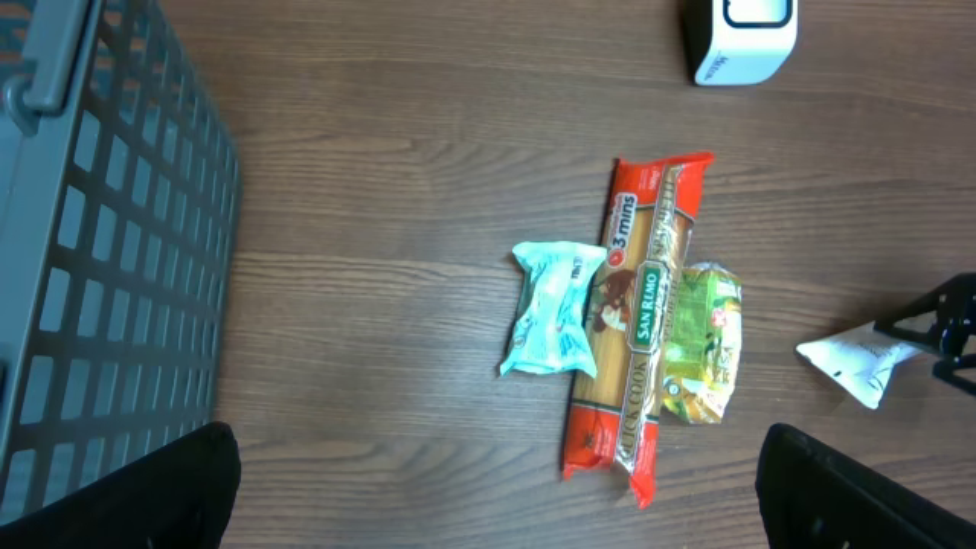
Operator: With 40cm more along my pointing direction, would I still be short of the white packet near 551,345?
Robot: nope
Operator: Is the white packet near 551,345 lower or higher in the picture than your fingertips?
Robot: higher
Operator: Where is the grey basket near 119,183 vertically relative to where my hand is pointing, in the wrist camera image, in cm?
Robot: up 0.3
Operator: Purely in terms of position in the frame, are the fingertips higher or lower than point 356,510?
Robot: higher
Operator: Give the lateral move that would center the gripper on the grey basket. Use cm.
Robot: left 19.4
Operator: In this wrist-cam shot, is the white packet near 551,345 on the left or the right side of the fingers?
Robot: right
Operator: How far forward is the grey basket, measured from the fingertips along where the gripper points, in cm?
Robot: 17.9
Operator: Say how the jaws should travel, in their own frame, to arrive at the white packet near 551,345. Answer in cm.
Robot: right 5.0, down 16.6, forward 28.2
